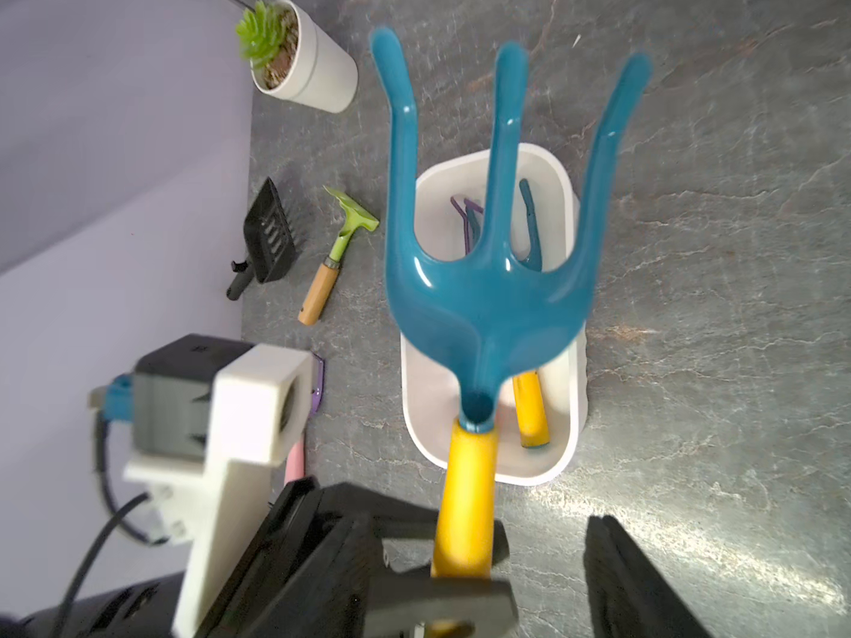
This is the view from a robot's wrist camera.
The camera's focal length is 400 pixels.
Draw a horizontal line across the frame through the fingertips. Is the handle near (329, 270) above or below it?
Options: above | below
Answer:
above
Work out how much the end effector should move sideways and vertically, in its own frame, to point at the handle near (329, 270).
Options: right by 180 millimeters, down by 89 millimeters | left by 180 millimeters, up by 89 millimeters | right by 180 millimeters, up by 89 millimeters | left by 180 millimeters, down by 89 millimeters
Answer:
left by 180 millimeters, down by 89 millimeters
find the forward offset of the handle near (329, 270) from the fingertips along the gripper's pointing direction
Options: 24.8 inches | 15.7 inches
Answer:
15.7 inches
